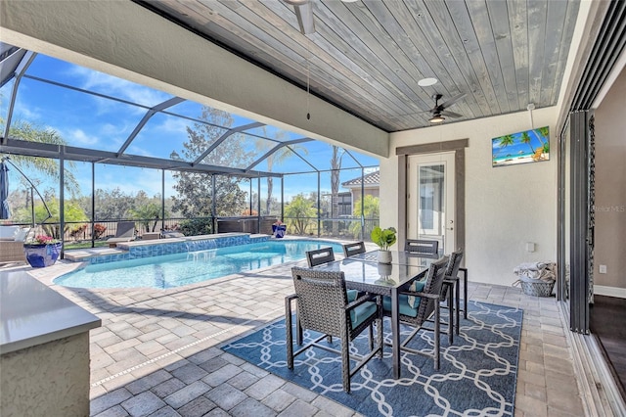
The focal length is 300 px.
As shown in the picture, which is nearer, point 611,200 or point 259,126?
point 611,200

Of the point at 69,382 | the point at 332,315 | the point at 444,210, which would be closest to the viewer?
the point at 69,382

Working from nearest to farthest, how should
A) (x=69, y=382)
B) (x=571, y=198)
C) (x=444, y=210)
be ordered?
1. (x=69, y=382)
2. (x=571, y=198)
3. (x=444, y=210)

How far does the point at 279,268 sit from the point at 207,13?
4808mm

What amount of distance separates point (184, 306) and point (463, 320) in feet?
11.3

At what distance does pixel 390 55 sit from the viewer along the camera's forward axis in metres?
3.02

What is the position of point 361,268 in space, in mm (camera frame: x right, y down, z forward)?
(492, 611, 3055)

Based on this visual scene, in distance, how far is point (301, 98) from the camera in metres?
3.94

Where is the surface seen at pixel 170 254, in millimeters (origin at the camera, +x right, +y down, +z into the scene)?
(-4062, 1326, 8586)

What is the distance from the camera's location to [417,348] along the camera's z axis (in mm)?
2842

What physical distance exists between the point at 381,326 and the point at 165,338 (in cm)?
212

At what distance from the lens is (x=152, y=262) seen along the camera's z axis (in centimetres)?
761

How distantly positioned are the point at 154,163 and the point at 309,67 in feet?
23.7

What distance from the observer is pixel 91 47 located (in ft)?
6.66

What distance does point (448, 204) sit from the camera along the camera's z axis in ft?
18.3

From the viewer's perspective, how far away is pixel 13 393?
3.04 feet

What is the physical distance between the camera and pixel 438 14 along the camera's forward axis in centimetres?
235

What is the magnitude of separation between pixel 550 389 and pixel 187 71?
3.81 meters

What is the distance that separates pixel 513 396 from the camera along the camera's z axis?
6.90 feet

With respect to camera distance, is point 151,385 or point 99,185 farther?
point 99,185

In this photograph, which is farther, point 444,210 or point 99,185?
point 99,185

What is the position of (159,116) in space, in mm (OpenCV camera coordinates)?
(-3751, -2241, 7371)

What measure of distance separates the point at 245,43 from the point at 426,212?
442 cm
